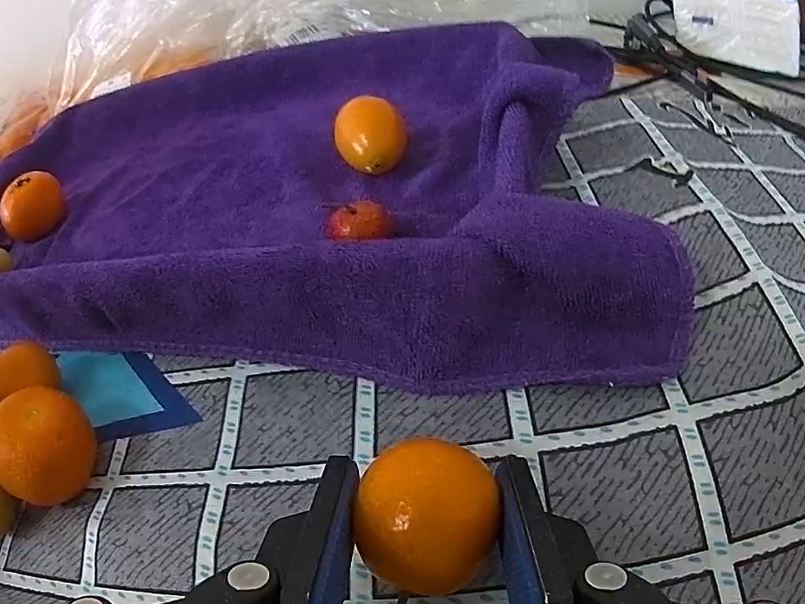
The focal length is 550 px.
Question: Suppose a depth sensor read the small red fruit at (359, 219) as exactly as far away as the oval orange fruit at (427, 500), and the reading for the oval orange fruit at (427, 500) was accurate. Was the reading for the small red fruit at (359, 219) too low or too high?
Answer: too low

Question: Was the camera aimed too far left to have the towel at (205, 179) centred?
Answer: no

Question: Does `assert z(the oval orange fruit at (427, 500)) >= z(the small red fruit at (359, 219))` pass, with z the distance along the camera's optical axis?
Answer: no

Question: Cropping in from just one edge, from which edge, bottom or top, would the small red fruit at (359, 219) survive longer than the oval orange fruit at (427, 500)?
Answer: bottom

